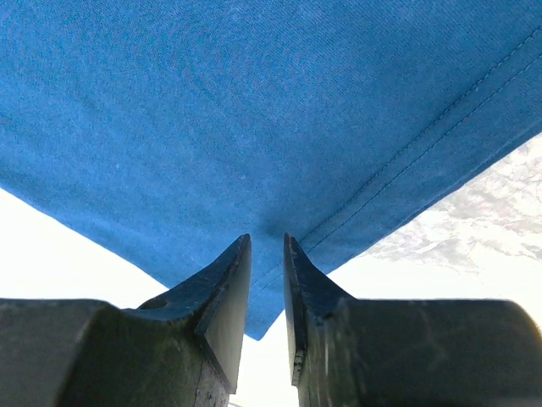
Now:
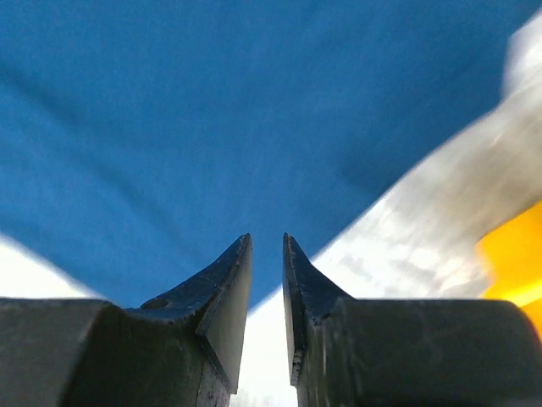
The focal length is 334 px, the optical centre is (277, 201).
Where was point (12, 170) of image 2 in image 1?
out of view
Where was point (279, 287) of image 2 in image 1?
hidden
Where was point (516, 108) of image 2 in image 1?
out of view
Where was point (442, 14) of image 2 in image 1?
out of view
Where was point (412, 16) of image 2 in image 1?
out of view
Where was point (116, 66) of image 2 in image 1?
out of view
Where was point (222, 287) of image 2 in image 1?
on the gripper
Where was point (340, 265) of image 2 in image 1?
[421, 268]
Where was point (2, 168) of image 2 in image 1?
out of view
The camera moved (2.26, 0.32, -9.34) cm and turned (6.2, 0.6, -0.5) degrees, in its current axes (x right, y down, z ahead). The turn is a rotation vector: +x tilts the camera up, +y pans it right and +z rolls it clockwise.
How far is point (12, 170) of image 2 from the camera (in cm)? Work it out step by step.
Same point in image 1: out of view, so can't triangulate
Depth ≈ 24.5 cm
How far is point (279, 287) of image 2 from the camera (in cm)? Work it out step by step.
Same point in image 1: hidden, so can't triangulate
Depth ≈ 28.1 cm
